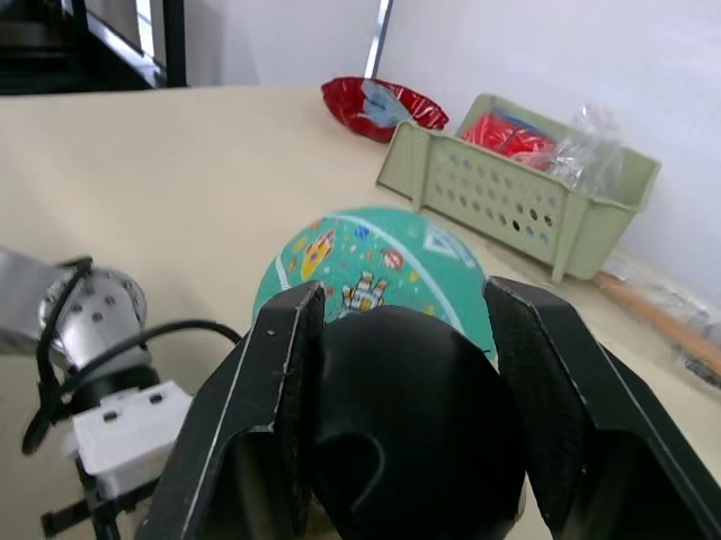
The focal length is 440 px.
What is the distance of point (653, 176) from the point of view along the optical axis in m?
0.57

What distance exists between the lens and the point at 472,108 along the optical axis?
0.74 metres

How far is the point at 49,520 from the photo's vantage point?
0.793 ft

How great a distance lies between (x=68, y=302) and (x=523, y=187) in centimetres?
45.8

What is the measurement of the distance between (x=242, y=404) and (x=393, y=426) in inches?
0.90

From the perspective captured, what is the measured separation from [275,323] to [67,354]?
239 millimetres

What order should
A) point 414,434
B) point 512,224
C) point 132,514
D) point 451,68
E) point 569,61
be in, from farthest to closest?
point 451,68 > point 569,61 > point 512,224 > point 132,514 > point 414,434

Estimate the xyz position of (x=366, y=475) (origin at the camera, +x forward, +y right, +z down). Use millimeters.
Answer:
(63, 1, 30)

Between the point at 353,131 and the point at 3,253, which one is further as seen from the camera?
the point at 353,131

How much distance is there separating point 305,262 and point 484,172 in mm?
338

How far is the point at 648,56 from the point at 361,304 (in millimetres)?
654

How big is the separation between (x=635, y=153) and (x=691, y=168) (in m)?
0.11

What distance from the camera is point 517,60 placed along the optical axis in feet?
2.53

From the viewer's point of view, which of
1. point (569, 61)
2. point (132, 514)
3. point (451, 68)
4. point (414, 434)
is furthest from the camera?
point (451, 68)

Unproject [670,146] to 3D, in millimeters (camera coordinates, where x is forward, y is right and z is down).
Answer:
(635, 456, -178)

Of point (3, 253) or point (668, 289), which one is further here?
point (668, 289)

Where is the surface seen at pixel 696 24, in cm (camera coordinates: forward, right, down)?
(58.2, 45.2, -32.8)

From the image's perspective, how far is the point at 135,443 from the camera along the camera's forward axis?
201 millimetres

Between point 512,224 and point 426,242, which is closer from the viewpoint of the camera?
point 426,242

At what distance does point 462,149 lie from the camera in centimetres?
53.6

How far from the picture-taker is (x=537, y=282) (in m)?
0.53

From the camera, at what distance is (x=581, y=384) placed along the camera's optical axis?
60 millimetres

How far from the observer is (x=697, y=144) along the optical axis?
0.61 meters
